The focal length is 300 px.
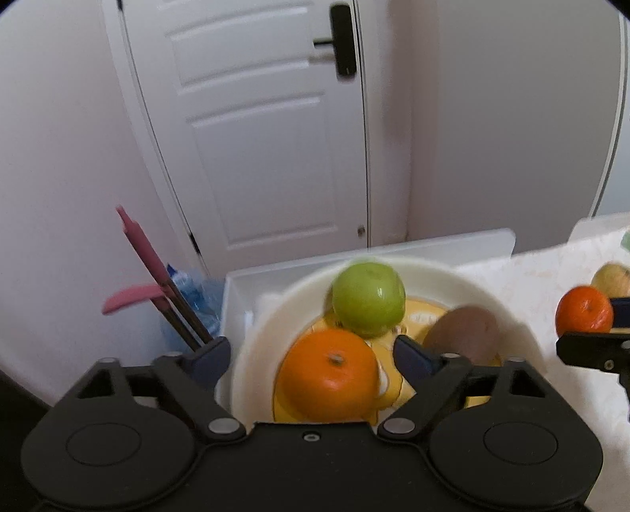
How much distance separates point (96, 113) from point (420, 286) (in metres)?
0.94

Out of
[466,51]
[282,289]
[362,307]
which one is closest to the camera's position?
[362,307]

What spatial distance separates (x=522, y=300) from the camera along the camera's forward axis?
0.22 metres

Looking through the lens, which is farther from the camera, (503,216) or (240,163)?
(240,163)

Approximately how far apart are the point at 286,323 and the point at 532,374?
0.16 metres

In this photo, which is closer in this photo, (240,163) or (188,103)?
(188,103)

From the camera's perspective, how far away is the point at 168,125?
2.912ft

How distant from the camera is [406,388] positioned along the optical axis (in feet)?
0.57

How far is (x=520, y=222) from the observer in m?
0.56

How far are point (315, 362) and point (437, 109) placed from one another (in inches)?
36.54

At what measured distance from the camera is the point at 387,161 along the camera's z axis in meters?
1.11

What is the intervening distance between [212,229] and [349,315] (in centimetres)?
110.2

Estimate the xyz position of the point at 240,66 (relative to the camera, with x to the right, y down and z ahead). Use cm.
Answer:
(-24.0, -62.4, 81.3)

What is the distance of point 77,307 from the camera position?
506 mm

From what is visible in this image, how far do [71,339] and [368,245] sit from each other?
1211mm

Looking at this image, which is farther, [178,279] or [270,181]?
[270,181]

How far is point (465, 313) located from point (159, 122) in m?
1.08

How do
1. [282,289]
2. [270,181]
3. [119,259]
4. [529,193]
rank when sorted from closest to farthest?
[282,289]
[529,193]
[119,259]
[270,181]

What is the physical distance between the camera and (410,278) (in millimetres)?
227

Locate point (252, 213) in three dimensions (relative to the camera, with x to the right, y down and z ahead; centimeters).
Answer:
(-25.2, -17.2, 117.3)

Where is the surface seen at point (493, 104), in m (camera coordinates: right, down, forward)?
(0.417, -0.362, 0.540)

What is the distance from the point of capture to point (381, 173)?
1.14 m

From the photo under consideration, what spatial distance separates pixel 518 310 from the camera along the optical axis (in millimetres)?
215
